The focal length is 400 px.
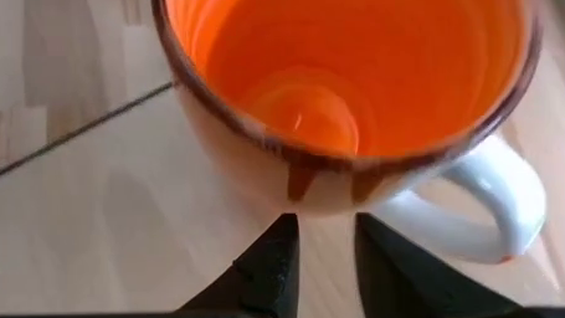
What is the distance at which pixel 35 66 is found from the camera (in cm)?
23.4

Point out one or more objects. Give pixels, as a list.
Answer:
- white handle (498, 205)
- orange mug (337, 49)

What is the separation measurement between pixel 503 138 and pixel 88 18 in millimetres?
266

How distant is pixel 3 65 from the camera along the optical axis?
0.763ft

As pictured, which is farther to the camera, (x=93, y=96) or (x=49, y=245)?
(x=93, y=96)

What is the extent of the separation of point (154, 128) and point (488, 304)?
15.5cm

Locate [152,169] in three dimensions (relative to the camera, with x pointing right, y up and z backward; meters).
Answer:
(-0.056, -0.005, -0.175)

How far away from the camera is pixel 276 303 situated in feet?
0.198

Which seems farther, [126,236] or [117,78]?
[117,78]

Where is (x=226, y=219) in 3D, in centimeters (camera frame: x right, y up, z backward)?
(-2.3, -2.5, -17.1)

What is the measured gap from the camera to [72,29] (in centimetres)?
24.4

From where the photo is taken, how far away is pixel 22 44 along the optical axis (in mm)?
238

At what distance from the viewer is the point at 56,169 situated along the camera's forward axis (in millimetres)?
172

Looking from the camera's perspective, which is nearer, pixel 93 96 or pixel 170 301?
pixel 170 301

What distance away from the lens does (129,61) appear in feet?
0.791

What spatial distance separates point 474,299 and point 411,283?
10 millimetres

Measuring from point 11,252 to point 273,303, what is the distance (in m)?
0.145

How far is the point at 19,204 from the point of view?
166 millimetres
